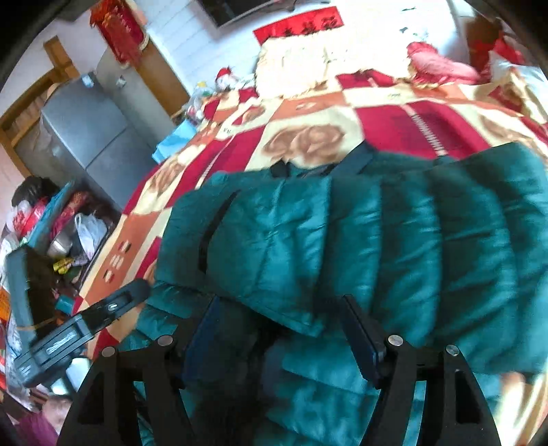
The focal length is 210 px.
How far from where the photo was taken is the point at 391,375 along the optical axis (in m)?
0.054

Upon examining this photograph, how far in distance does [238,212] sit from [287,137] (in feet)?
1.058

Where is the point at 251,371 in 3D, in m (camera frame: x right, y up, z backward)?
(-0.020, -0.104, -0.149)

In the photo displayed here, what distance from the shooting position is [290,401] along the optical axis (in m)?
0.122

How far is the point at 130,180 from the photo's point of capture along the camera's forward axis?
130.4 cm

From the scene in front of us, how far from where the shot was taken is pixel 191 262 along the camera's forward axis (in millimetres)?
244

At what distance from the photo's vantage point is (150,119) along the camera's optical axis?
1399 mm

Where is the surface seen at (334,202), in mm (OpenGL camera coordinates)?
(48, 34, -167)

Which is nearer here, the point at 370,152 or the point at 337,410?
the point at 337,410

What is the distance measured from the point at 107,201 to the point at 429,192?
5.859 ft

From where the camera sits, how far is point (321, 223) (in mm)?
161

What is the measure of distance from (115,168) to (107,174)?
0.088 m

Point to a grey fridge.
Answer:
(92, 130)

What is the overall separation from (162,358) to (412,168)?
0.881 ft

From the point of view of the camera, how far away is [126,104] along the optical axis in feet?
4.038

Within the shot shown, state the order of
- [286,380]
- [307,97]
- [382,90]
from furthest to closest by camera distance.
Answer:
1. [307,97]
2. [382,90]
3. [286,380]

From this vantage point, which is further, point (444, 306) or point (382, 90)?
point (382, 90)

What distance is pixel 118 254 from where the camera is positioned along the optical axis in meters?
0.481
